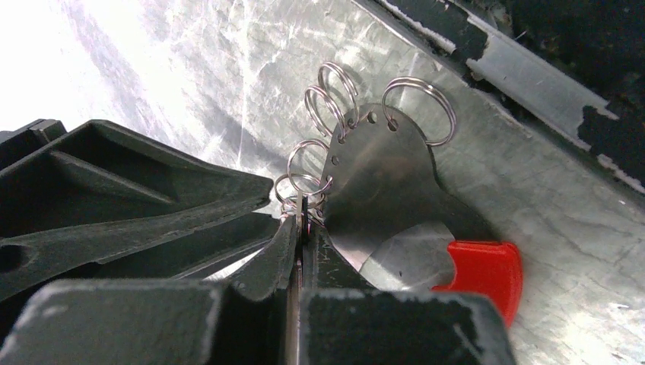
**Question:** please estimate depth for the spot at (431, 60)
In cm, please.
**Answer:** approx. 9.3 cm

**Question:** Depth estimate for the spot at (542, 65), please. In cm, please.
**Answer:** approx. 7.4 cm

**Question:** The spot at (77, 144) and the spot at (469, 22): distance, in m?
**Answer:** approx. 0.141 m

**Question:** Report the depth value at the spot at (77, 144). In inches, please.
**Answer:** approx. 5.0 in

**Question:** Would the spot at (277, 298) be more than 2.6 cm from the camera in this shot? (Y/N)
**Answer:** Y

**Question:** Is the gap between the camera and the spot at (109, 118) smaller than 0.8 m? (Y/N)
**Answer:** Y

